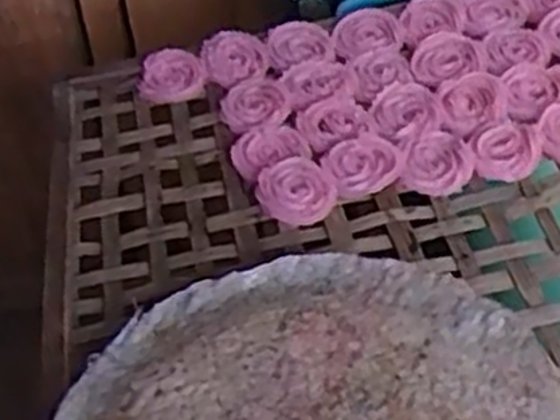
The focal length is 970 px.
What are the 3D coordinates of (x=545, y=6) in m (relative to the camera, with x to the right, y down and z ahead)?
(0.298, -0.229, 1.080)

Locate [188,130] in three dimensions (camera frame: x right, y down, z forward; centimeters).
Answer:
(-9.9, -8.6, 104.2)

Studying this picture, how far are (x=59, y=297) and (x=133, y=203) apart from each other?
0.479ft

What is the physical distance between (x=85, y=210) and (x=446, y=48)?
0.426 metres

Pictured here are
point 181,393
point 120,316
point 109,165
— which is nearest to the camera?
point 181,393

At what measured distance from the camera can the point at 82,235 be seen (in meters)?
0.932

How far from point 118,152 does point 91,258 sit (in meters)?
0.162

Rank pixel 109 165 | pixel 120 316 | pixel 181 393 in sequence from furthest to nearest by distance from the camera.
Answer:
pixel 109 165, pixel 120 316, pixel 181 393

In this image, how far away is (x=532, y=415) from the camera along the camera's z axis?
27.20 inches

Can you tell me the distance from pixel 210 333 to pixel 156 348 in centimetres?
4.5

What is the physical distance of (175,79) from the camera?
1098mm

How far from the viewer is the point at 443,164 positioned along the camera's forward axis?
926mm

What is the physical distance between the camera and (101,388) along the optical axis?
0.751 metres

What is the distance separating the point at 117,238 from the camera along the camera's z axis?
92.5 cm

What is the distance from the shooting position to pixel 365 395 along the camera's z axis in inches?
28.54

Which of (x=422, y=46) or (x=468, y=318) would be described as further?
(x=422, y=46)

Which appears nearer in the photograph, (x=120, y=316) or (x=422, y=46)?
(x=120, y=316)

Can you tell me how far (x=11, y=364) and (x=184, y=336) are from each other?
53.10 inches

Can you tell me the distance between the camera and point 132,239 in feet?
3.011

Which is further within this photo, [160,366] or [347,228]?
[347,228]

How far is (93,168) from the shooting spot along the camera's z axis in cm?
100.2

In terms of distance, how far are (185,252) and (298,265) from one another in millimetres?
126

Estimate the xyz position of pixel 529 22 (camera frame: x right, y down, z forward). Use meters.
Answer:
(0.277, -0.209, 1.070)
